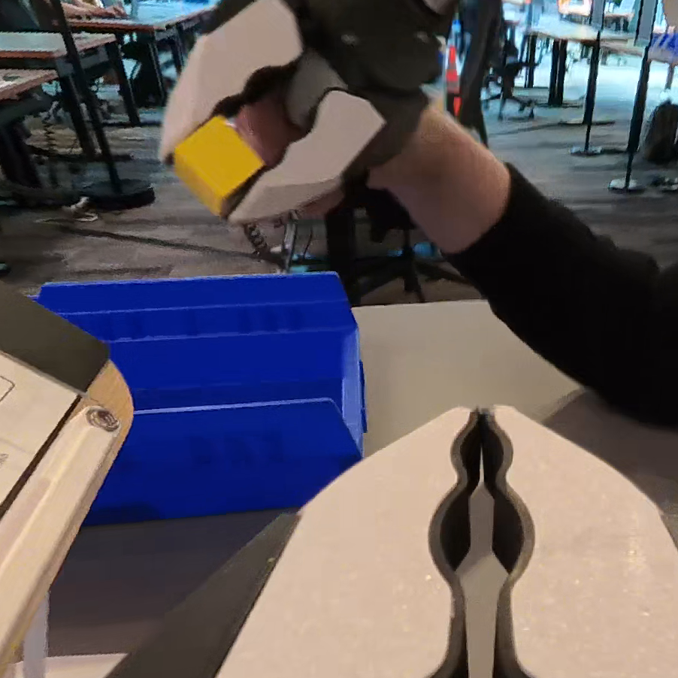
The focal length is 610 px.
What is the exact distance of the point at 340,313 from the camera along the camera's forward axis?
59.7cm

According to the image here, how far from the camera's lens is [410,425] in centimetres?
53.9

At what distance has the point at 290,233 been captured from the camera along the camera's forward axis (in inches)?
129.82

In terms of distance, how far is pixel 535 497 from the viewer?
0.090m

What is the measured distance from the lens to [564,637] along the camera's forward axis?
6.4cm

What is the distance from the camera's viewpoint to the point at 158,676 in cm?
7.0

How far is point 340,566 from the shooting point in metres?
0.082

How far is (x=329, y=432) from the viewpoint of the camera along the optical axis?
1.363 feet

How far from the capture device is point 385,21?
0.338 m
